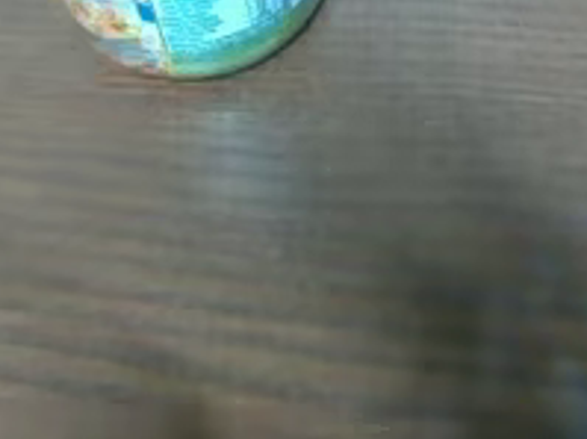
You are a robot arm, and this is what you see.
In three-dimensional space, how far apart are the surface at (553, 66) and the surface at (461, 360)? No need to be exact. Answer: Approximately 3 inches.
Depth reading at the surface at (553, 66)? No need to be exact. Answer: Roughly 9 inches.
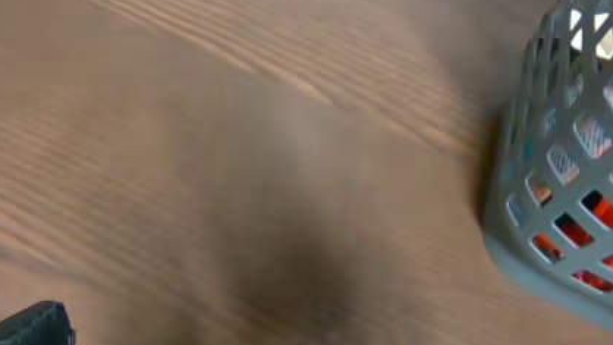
In three-dimensional space, how far apart are the surface at (530, 34) and the surface at (508, 309)? No need to be exact. Answer: Approximately 12 inches.
Depth reading at the surface at (530, 34)? No need to be exact. Answer: Roughly 19 inches.
